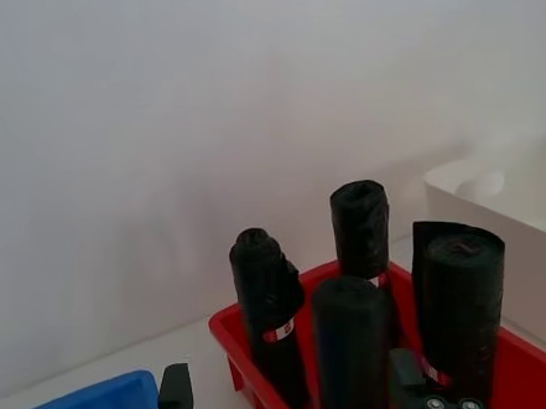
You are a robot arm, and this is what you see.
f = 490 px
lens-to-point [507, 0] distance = 22.8 in
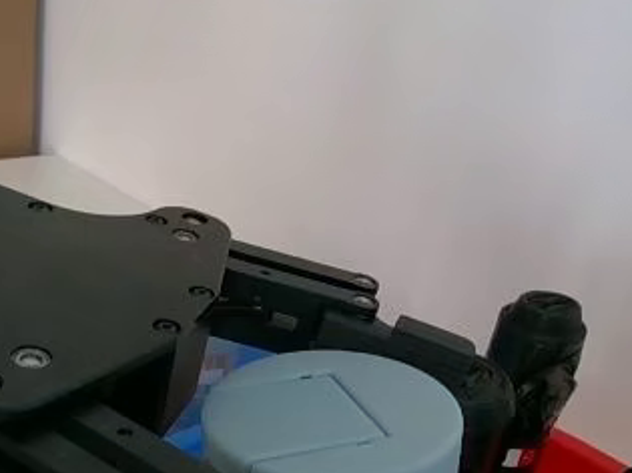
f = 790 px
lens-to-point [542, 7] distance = 19.5 in
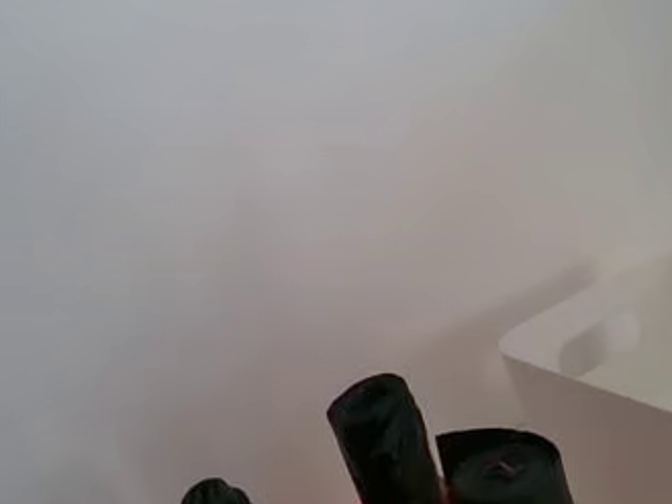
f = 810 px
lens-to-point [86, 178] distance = 18.8 in
